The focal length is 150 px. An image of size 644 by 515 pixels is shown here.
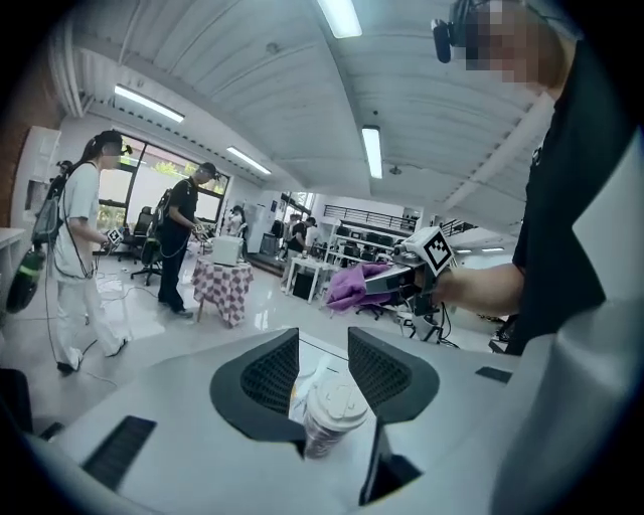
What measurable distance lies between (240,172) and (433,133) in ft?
17.226

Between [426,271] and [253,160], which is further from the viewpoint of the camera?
[253,160]

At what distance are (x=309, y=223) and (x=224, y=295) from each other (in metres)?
2.592

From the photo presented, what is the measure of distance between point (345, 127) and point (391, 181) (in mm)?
1933

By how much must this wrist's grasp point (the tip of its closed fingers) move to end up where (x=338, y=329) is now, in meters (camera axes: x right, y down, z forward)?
(0.230, 1.136, 2.198)

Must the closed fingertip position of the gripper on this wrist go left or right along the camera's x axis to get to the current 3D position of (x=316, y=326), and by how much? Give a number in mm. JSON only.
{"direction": "left", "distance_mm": 122}

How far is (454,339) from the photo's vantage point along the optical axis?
2415 mm

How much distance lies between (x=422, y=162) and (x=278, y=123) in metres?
2.645

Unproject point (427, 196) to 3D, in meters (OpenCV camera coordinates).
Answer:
(2.751, -1.574, 3.470)

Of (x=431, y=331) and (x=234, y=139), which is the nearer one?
(x=431, y=331)

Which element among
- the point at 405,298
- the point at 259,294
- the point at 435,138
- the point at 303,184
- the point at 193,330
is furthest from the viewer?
the point at 303,184

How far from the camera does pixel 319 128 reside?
6.878 feet

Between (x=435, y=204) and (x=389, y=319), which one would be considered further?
(x=435, y=204)

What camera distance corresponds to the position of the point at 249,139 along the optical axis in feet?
7.863

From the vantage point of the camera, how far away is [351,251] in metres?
3.871

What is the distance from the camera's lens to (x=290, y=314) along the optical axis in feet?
7.892

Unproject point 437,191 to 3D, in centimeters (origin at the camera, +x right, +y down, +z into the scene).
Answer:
(274.0, -155.1, 303.8)

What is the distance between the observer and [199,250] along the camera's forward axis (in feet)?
11.680

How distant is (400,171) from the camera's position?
7.291 ft

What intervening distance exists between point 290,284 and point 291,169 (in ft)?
9.922

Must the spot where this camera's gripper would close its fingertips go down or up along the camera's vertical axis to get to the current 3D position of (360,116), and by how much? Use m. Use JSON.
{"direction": "up", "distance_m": 2.002}

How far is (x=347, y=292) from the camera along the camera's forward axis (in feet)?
0.731

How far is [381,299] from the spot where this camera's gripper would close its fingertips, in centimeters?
19.3

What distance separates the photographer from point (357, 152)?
2.548 meters

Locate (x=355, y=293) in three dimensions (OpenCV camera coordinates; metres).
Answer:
(0.047, 0.056, 0.219)

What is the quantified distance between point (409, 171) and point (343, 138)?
1.507m

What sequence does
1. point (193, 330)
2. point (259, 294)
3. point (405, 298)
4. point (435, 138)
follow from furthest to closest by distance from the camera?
point (259, 294), point (435, 138), point (193, 330), point (405, 298)
